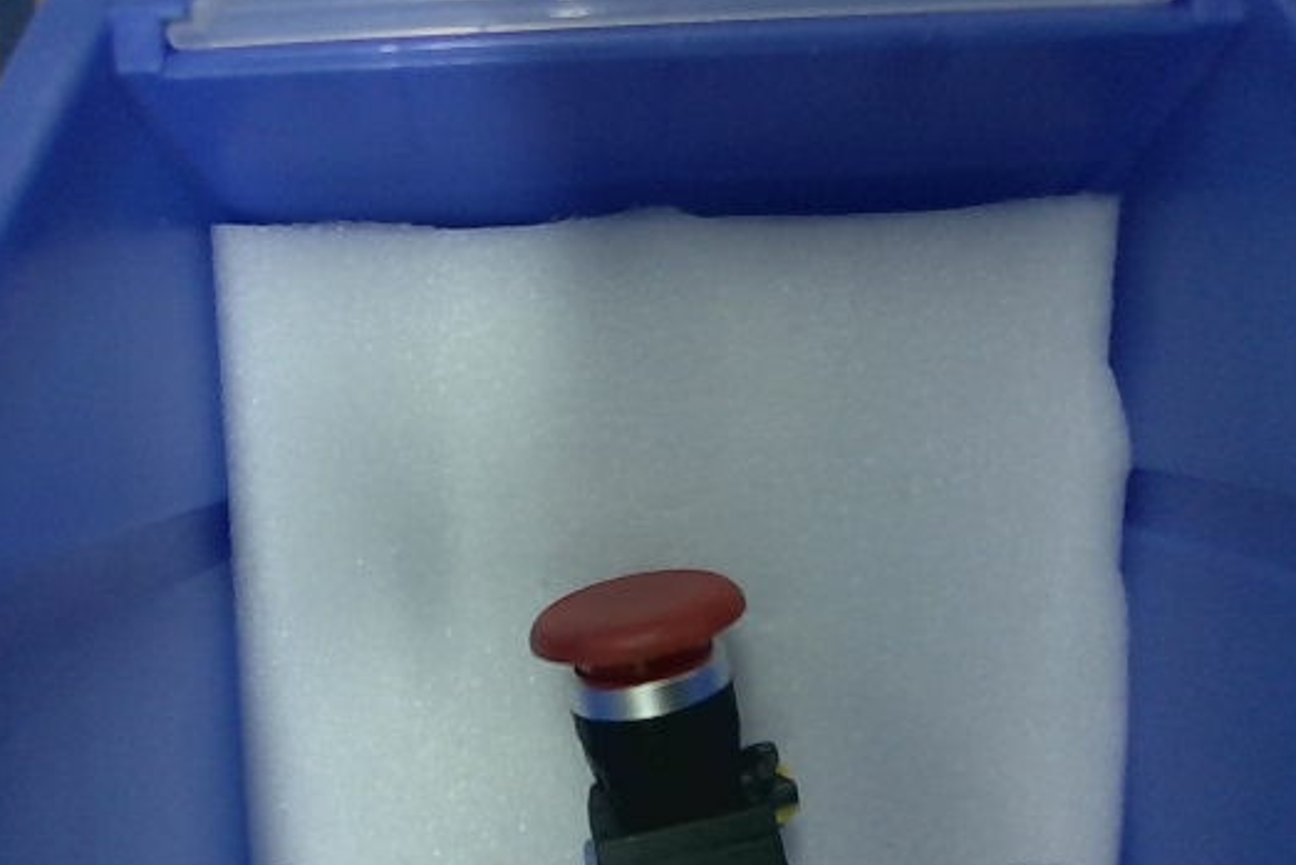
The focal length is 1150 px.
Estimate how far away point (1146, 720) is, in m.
0.216
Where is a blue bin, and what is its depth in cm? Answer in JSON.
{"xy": [11, 789], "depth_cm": 14.7}
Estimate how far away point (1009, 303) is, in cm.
21.7
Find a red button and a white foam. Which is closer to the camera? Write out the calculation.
Red button: at (633, 628), depth ≈ 19.0 cm
White foam: at (853, 415), depth ≈ 22.0 cm
Comparison: 19.0 < 22.0
Closer to the camera: red button
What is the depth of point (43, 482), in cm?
15.6
